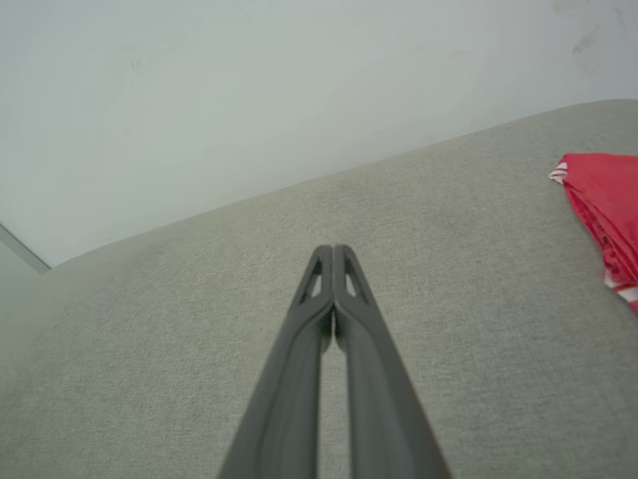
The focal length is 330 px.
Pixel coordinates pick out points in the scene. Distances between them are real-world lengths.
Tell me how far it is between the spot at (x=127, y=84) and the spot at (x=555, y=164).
71.5 cm
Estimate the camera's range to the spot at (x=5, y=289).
89.7 cm
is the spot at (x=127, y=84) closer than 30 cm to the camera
no
